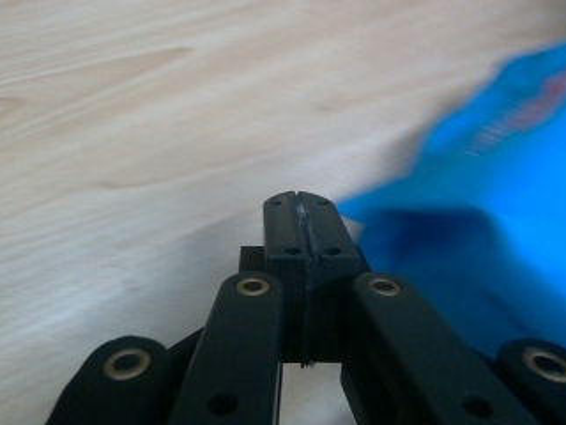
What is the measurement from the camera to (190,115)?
153 millimetres

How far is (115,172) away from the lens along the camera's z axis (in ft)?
0.450

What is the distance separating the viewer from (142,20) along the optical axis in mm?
173

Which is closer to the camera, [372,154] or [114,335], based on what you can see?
[114,335]

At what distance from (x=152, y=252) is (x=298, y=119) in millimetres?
79

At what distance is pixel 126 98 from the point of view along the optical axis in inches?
5.99

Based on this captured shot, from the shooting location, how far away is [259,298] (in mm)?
69

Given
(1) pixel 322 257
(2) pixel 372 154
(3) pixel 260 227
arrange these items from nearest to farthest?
(1) pixel 322 257
(3) pixel 260 227
(2) pixel 372 154

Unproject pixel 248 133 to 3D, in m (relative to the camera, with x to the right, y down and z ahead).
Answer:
(-0.014, -0.031, 0.153)

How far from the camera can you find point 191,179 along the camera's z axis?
0.461 ft

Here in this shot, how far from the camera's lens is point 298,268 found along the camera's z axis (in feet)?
0.260

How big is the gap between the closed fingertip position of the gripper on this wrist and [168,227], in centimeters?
4.6

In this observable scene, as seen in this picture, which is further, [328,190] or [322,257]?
[328,190]

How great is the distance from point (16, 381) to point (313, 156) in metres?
0.123

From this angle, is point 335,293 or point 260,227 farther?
point 260,227

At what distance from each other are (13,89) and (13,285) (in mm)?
82

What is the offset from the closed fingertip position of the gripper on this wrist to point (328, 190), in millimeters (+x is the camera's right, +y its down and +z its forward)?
(14, -16, 33)

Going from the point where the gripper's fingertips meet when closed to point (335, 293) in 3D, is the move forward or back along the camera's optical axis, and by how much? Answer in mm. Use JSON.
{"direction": "back", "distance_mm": 34}

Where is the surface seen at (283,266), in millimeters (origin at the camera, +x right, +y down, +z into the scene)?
(0, 11, 79)

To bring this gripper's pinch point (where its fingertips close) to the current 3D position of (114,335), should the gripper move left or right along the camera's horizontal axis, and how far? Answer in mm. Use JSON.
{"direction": "left", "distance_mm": 54}

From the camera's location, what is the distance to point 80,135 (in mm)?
141

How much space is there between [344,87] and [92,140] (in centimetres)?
10.7

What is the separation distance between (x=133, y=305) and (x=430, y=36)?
0.186 metres

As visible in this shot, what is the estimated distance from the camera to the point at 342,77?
0.573 ft

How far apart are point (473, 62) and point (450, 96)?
2.9cm

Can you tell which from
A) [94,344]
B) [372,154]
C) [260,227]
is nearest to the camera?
[94,344]

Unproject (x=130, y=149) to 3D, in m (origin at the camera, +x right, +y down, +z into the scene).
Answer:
(-0.058, -0.024, 0.142)
